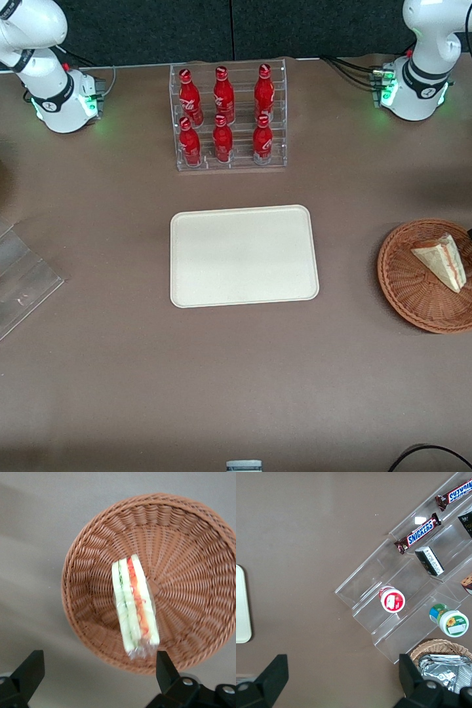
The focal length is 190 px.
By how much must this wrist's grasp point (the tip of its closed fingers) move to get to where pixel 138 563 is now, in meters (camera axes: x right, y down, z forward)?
(0.047, -0.097, 0.138)

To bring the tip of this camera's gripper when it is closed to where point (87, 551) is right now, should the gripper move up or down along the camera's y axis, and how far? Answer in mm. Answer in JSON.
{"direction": "up", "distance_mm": 118}

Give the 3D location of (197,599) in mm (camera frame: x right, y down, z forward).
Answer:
(141, 16, 337)

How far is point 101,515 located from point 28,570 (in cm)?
18.3

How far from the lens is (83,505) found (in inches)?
12.93

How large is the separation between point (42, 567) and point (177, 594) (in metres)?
0.25

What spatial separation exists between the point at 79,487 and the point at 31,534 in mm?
120

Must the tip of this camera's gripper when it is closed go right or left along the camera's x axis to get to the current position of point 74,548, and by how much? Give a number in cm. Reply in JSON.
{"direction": "left", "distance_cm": 5.3}

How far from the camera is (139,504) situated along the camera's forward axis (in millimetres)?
272

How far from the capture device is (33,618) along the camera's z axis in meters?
0.38

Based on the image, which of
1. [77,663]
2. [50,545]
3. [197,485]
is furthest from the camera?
[77,663]

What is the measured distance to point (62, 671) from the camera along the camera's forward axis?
0.41 m

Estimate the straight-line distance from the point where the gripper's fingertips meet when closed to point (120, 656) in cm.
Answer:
19.1

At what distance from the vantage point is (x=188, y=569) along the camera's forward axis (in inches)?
12.83

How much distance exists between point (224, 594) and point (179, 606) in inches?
2.92

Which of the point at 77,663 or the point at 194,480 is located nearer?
the point at 194,480

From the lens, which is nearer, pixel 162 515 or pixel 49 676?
pixel 162 515

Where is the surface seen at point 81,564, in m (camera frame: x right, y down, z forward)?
(-0.060, -0.043, 0.318)

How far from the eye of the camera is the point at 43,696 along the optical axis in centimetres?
42.3

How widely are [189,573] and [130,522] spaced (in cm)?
13.0

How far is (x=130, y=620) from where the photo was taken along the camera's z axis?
257mm

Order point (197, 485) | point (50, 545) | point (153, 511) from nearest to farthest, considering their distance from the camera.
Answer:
point (153, 511), point (197, 485), point (50, 545)

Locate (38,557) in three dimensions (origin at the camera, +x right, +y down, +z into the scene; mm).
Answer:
(-148, -60, 354)

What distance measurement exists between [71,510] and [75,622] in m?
0.19

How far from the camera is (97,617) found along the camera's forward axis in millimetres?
359

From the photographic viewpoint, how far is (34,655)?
0.14 metres
